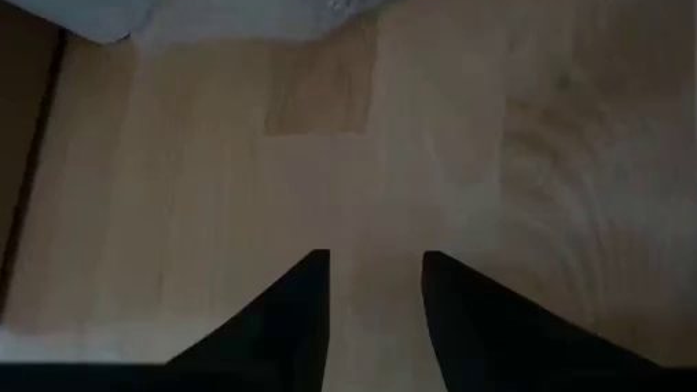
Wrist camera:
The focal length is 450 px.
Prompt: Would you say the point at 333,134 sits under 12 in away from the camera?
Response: Yes.

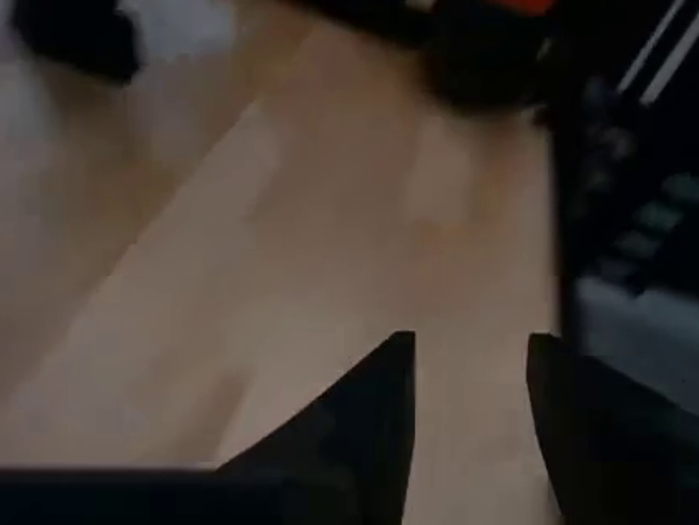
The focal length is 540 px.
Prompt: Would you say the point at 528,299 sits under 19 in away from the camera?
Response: Yes.

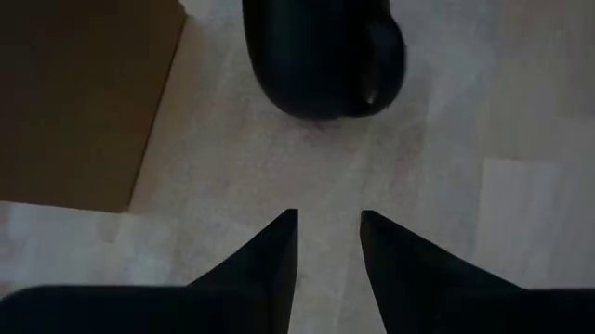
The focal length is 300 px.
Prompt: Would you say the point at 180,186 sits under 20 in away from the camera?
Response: Yes.

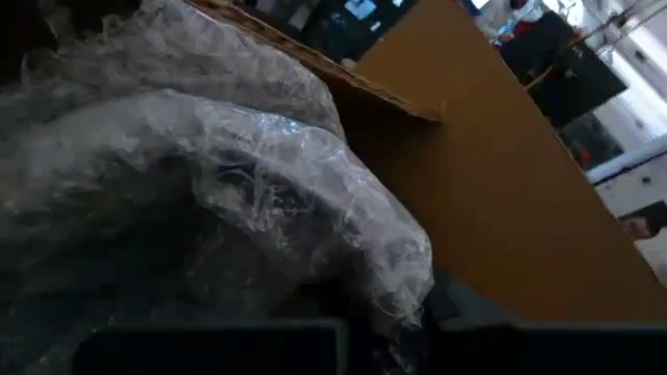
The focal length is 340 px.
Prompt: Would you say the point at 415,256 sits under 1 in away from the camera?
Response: No.

